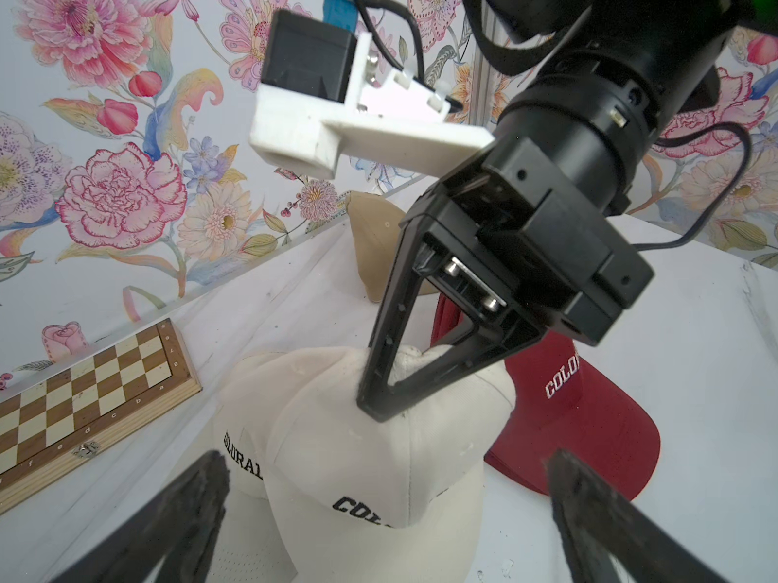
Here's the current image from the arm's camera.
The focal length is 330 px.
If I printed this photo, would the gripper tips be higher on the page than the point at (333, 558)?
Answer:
Yes.
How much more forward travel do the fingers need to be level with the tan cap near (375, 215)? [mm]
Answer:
408 mm.
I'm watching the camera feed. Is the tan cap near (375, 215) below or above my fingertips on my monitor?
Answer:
Above.
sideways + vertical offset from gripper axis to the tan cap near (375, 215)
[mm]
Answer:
Left: 19 mm, then down: 44 mm.
